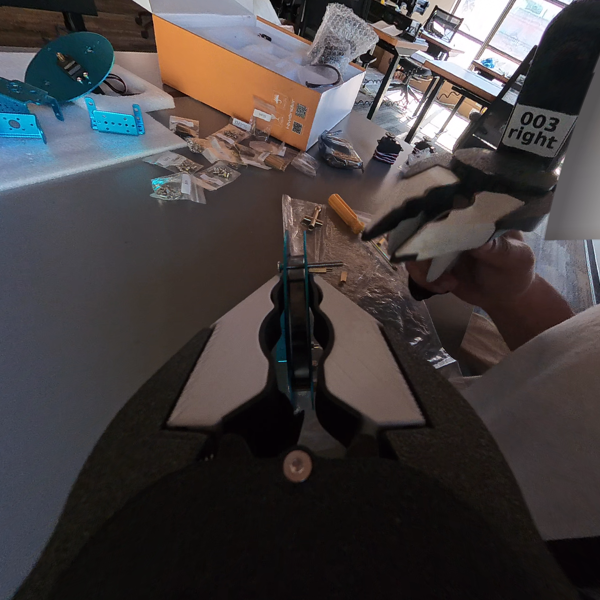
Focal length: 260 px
Query: What's the camera's distance to the point at <501, 12>?
Result: About 3983 mm
Query: What's the camera's distance to the point at <400, 188>?
Result: About 175 mm
Query: What's the camera's distance to the point at <524, 168>?
Result: About 190 mm
